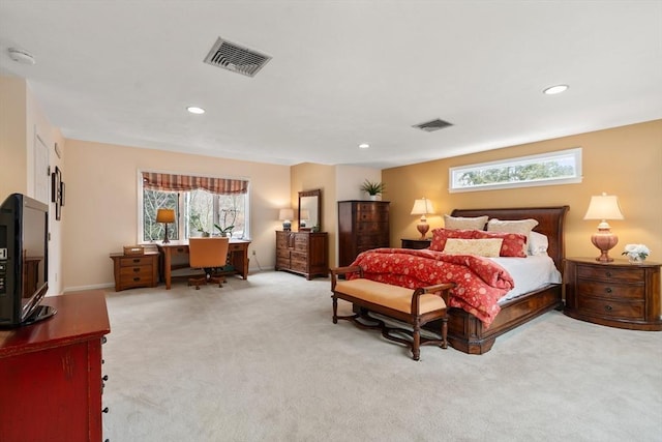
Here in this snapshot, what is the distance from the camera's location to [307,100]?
2.98 metres

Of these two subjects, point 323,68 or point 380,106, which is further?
point 380,106

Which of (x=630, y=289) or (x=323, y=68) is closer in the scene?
(x=323, y=68)

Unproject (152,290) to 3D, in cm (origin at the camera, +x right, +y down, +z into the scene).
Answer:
(-282, 110, 500)

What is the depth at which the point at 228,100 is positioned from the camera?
9.82 ft

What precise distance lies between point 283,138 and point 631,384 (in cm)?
416

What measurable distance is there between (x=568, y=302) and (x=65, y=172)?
285 inches

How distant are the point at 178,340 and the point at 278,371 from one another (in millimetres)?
1205

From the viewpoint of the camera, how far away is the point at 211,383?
7.27 feet

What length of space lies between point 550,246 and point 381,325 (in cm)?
271

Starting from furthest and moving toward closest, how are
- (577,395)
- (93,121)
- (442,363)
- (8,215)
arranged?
(93,121) > (442,363) > (577,395) > (8,215)

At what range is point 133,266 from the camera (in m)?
5.04

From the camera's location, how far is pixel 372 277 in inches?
146

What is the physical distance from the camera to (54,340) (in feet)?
3.71

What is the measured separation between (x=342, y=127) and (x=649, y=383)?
3487 millimetres

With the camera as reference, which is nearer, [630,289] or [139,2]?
[139,2]

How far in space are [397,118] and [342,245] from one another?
3144 mm

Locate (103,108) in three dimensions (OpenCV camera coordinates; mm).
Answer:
(-2298, -1141, 3203)

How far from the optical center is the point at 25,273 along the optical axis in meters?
1.28

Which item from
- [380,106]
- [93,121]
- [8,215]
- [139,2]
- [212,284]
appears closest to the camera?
[8,215]

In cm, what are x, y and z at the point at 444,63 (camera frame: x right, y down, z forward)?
(81, -113, 227)

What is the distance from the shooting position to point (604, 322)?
3414 mm

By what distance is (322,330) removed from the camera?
10.7 ft
